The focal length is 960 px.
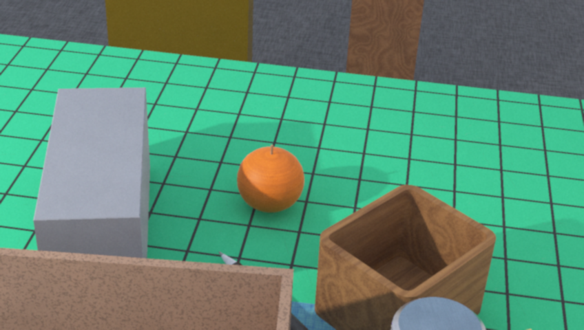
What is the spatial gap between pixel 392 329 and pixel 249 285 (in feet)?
0.37

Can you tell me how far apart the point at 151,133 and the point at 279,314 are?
0.45m

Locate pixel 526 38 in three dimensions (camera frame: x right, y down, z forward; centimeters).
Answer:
(70.8, -38.2, 288.7)

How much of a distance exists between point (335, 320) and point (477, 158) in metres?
0.32

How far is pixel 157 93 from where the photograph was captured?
1.14 meters

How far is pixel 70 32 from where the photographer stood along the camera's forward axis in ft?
9.16

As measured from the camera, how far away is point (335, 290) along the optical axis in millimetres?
803

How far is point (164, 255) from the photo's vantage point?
897 mm

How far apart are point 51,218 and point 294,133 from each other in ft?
1.21

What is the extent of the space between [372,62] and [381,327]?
1.41 m

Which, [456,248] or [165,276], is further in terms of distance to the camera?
[456,248]

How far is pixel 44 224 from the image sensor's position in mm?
779

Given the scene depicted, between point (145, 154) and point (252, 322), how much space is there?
25.0cm

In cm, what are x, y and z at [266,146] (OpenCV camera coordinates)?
(-2.8, -2.1, 105.4)

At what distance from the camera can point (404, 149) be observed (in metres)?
1.06

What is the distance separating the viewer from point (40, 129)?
106.2 centimetres

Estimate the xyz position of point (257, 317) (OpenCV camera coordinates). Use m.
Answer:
(-0.026, 0.116, 0.726)

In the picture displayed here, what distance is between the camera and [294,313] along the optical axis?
83.9 cm

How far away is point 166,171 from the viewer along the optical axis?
1.01 metres
